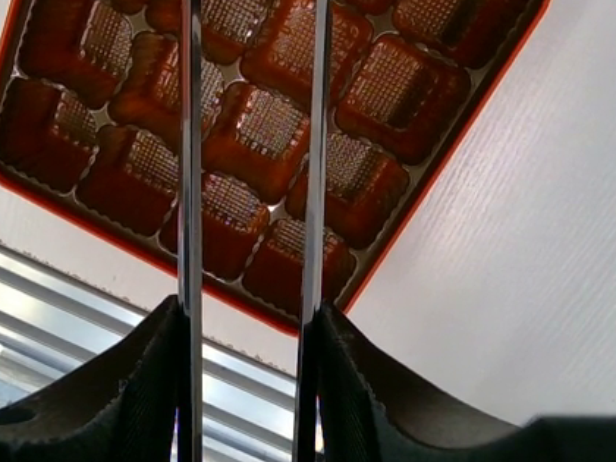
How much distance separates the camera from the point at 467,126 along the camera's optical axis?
0.22 meters

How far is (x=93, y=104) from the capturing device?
0.792 feet

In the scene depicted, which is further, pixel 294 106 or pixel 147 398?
pixel 294 106

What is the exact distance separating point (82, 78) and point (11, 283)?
0.467 ft

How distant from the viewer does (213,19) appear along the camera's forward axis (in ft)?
0.86

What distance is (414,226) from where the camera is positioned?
299 mm

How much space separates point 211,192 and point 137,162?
41mm

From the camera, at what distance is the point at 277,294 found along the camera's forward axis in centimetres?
27.2

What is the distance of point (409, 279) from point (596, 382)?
0.388 ft

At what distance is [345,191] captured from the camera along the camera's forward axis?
28.6 cm

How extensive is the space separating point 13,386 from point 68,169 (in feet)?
0.57

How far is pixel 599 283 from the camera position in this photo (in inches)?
11.94

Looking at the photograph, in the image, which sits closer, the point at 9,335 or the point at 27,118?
the point at 27,118

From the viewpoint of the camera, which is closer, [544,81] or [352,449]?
[352,449]

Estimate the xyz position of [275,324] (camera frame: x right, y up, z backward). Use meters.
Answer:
(-0.015, -0.042, -0.259)

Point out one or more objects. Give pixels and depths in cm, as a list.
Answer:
- box (374, 78): 26.7 cm

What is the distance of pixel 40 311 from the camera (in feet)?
1.10

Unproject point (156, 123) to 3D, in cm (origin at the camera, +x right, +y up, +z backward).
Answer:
(-7.2, 5.1, -26.9)
